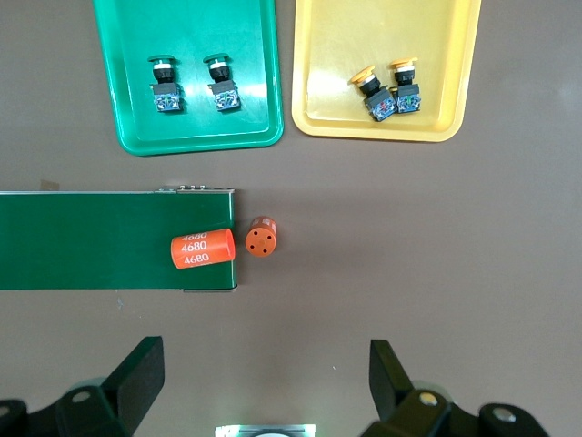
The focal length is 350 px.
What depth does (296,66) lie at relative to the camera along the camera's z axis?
52.1 cm

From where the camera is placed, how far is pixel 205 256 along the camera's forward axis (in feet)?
1.66

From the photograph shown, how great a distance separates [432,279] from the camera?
24.80 inches

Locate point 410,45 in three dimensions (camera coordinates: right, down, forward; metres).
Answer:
(0.181, -0.268, 0.537)

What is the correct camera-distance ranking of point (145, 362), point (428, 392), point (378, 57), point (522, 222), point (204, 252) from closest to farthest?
point (428, 392)
point (145, 362)
point (204, 252)
point (378, 57)
point (522, 222)

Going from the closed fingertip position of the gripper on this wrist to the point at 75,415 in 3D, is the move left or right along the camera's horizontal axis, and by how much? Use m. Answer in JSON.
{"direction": "left", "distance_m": 0.051}

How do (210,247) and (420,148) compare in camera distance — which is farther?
(420,148)

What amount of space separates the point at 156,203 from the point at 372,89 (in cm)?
36.2

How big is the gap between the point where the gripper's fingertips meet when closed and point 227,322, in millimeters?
503

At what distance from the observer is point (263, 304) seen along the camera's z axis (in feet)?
2.07

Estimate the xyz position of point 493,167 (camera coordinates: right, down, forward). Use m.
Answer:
(0.335, -0.087, 0.585)

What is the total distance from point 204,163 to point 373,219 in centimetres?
29.7

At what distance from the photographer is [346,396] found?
684 mm

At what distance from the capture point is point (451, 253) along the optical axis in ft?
2.03

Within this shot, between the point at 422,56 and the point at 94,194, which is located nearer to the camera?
the point at 94,194

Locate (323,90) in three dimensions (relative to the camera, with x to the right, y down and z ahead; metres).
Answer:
(0.047, -0.202, 0.548)

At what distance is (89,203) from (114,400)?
0.47 m

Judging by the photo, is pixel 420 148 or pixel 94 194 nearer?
pixel 94 194

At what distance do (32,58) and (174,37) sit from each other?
0.22m

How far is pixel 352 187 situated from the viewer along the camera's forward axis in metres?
0.59

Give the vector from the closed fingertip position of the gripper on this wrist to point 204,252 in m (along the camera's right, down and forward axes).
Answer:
(-0.117, -0.013, 0.341)

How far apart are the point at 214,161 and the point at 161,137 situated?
0.294 feet

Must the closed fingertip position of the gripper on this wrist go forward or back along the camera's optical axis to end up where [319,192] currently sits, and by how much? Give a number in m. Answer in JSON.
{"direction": "forward", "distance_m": 0.423}

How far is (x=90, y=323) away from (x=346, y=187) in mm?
515

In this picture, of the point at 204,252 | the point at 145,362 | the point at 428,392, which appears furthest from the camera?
the point at 204,252

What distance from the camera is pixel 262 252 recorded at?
53.2cm

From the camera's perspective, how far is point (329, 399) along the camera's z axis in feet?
2.25
